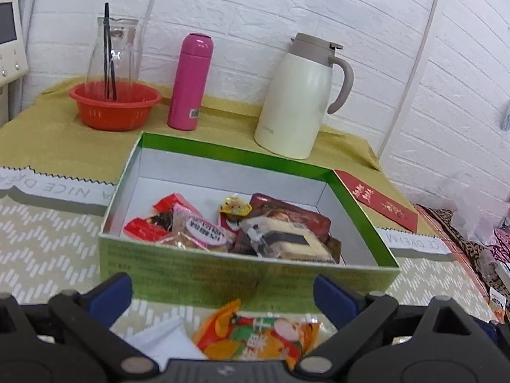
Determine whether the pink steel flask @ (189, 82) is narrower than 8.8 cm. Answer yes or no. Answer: Yes.
